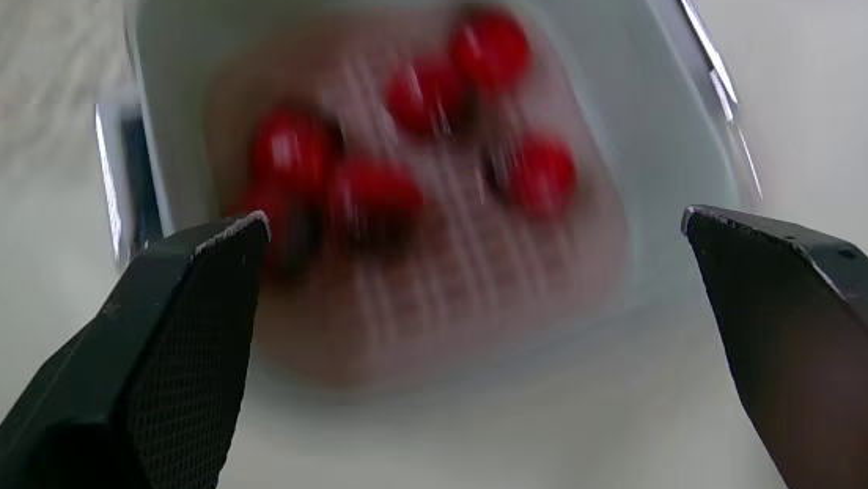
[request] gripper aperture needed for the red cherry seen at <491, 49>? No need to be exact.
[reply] 3 centimeters
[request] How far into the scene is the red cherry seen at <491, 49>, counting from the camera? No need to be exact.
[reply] 20 centimeters
